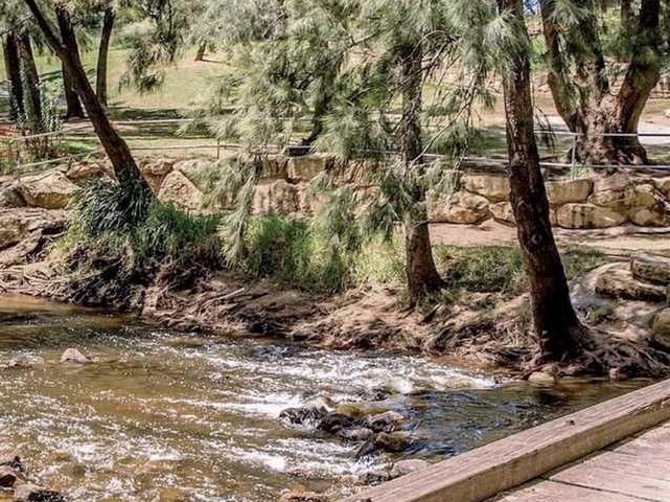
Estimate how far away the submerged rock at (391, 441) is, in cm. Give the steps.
Endpoints: (373, 441), (414, 442)
Real size ≈ 34.2 cm
Size in the image = √((414 - 373)² + (442 - 441)²) = 41 px
Focal length ≈ 1040 px
Depth = focal length × real size / size in the image = 1040 × 34.2 / 41 = 867.5 cm
